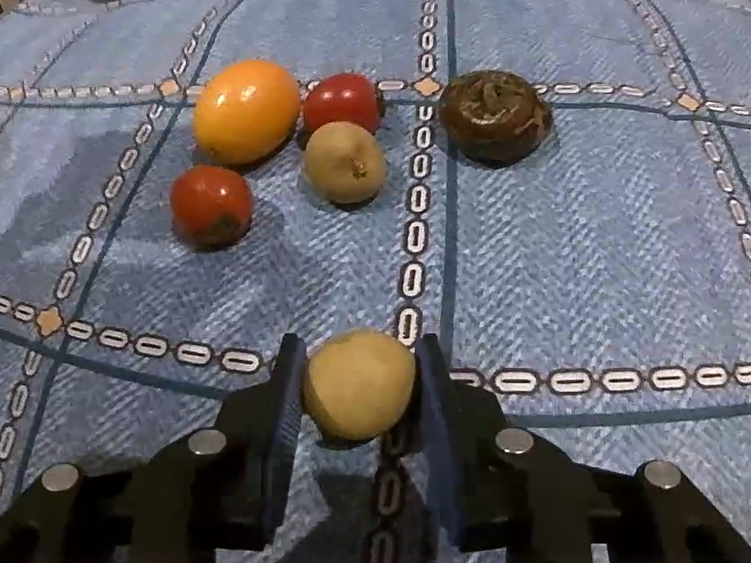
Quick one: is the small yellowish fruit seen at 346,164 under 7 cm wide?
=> yes
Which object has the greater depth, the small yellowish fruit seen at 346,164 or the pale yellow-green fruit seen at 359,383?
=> the small yellowish fruit
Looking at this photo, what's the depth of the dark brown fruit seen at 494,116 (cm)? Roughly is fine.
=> 17 cm
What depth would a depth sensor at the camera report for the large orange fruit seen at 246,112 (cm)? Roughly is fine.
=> 17 cm
